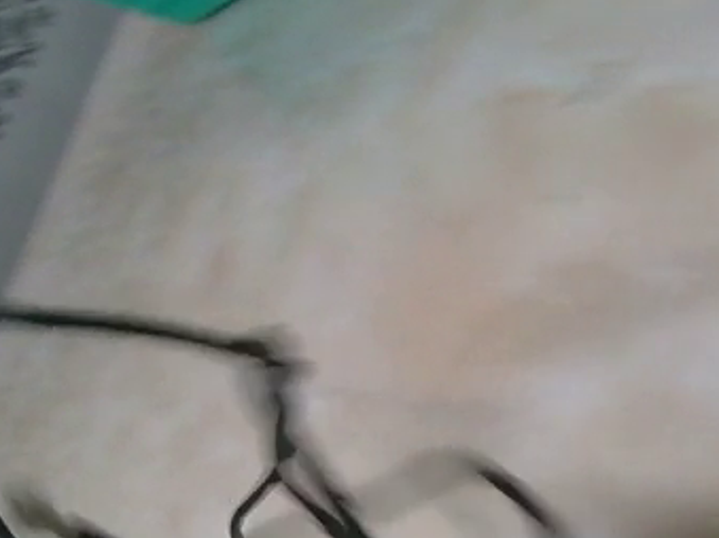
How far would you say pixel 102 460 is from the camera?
0.282m

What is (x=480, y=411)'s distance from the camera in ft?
0.450

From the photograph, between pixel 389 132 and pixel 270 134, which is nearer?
pixel 389 132

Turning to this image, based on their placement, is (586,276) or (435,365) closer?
(586,276)

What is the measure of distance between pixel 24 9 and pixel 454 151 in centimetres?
55.5

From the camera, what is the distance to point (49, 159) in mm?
643

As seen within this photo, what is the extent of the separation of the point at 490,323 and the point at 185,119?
0.825 ft

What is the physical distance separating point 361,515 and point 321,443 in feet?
0.081

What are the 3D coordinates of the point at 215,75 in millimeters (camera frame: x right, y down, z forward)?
(-58, -79, 355)

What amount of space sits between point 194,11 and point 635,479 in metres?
0.328

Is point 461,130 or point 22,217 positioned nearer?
point 461,130

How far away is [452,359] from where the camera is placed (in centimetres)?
14.9

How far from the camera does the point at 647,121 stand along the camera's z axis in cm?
13.3

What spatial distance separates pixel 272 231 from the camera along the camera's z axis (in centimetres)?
24.0

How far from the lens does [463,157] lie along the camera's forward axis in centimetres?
17.4

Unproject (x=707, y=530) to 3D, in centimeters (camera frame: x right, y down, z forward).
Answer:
(4.2, 3.1, 9.5)

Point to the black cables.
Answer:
(276, 363)

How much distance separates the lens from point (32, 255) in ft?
1.754
